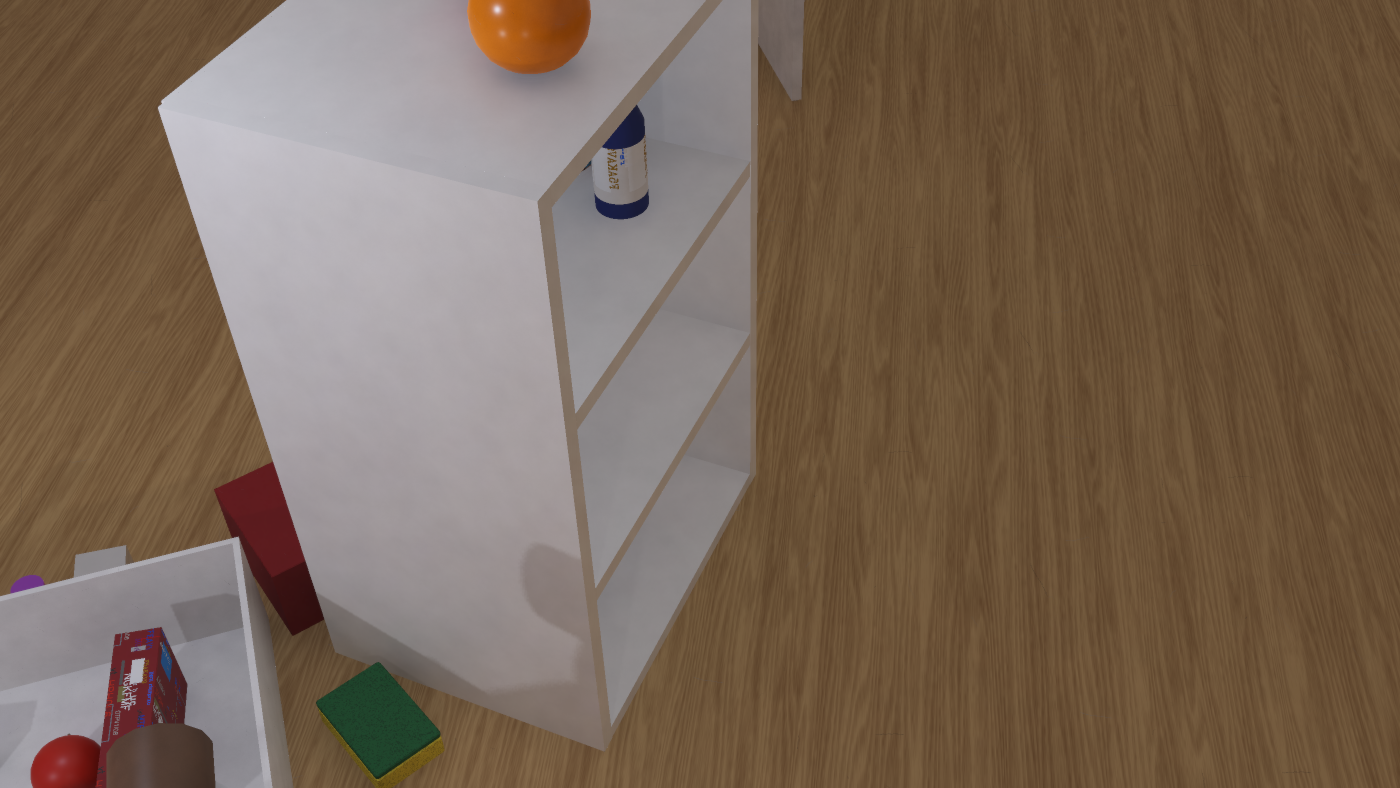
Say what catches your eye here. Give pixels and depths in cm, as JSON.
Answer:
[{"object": "bottle", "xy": [622, 170], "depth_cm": 115.4}]

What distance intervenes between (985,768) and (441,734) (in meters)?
0.482

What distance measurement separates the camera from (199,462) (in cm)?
156.3

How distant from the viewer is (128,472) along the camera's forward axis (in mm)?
1554

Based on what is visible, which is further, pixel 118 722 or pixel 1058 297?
pixel 1058 297

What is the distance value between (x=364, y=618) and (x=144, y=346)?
1.898 ft

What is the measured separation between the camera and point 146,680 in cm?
125.0

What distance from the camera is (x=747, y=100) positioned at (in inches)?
47.29

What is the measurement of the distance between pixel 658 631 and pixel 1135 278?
76.5 centimetres

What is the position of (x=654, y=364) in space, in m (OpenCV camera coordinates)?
(-0.042, -0.027, 1.348)

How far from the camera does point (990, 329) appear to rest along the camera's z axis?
5.538 ft

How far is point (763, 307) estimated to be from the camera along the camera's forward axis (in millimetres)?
1725

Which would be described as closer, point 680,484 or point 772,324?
point 680,484

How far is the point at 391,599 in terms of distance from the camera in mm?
1270

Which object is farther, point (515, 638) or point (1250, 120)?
point (1250, 120)

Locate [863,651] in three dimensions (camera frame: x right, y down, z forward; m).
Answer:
(0.153, 0.240, 1.366)

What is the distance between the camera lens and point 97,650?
135.7cm

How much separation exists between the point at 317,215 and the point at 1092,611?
0.824 meters
